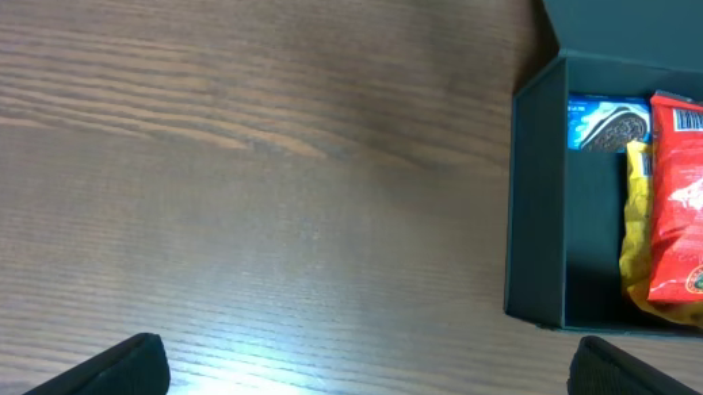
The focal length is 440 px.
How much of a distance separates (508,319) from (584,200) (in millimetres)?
117

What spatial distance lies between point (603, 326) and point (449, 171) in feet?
0.514

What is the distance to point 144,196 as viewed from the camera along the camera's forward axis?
344mm

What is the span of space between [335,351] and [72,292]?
202 millimetres

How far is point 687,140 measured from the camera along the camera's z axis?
0.966ft

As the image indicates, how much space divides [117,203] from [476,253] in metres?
0.283

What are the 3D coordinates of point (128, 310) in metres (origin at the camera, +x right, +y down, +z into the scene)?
(-0.167, 0.085, 0.332)

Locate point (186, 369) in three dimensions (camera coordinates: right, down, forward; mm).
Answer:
(-123, 129, 328)

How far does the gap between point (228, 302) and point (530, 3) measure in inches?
14.10

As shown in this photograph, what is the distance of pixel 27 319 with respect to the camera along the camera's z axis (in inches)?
12.92

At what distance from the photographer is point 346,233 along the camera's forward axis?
34.7 cm

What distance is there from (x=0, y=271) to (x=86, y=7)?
0.217 metres

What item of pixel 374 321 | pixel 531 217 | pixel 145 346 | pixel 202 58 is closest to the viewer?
pixel 145 346

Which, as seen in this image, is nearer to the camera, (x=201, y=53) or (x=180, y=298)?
(x=180, y=298)

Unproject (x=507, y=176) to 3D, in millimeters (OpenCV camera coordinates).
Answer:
(129, -17, 359)

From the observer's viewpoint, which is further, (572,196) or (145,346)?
(572,196)

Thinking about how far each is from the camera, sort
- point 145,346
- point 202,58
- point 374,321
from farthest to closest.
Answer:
1. point 202,58
2. point 374,321
3. point 145,346

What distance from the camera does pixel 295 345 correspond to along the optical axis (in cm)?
33.4

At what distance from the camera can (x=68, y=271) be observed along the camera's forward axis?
0.334m

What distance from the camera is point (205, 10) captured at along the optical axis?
0.368 metres

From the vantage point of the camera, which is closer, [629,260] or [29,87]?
[629,260]

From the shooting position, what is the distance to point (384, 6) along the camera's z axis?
1.233 ft

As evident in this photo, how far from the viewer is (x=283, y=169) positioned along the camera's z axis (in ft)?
1.155
